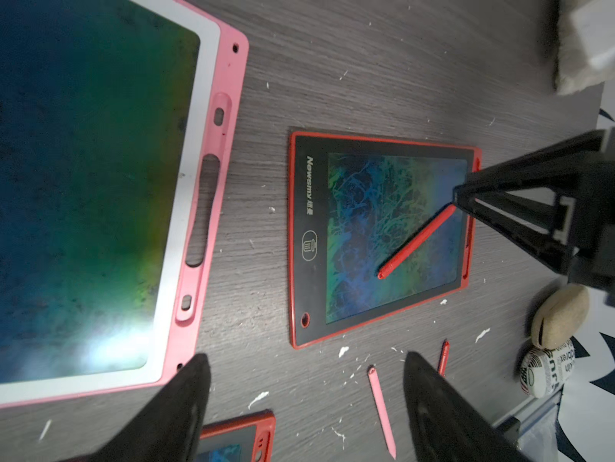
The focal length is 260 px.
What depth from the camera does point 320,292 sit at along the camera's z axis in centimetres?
19.3

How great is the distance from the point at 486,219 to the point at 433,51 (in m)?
0.141

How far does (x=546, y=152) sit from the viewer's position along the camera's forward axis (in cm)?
14.5

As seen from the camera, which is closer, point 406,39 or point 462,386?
point 406,39

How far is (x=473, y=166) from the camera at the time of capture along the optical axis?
27.3cm

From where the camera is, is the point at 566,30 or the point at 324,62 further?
the point at 566,30

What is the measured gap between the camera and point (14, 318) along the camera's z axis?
108mm

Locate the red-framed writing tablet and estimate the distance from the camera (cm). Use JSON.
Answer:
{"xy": [365, 224], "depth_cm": 20.6}

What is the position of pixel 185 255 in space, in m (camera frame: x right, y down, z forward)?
(-0.067, 0.012, 0.140)

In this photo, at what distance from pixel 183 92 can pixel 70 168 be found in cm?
6.0

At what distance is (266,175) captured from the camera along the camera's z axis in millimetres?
160

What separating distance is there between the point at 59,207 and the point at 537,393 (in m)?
0.589

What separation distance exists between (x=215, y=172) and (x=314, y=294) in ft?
0.343

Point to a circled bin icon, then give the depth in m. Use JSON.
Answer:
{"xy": [309, 245], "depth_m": 0.181}

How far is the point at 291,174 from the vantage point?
0.166 metres

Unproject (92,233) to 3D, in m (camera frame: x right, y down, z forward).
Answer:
(-0.101, 0.001, 0.117)

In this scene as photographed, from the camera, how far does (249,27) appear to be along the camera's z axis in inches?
5.55

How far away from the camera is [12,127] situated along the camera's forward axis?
98 millimetres

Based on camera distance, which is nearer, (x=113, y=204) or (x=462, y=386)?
(x=113, y=204)
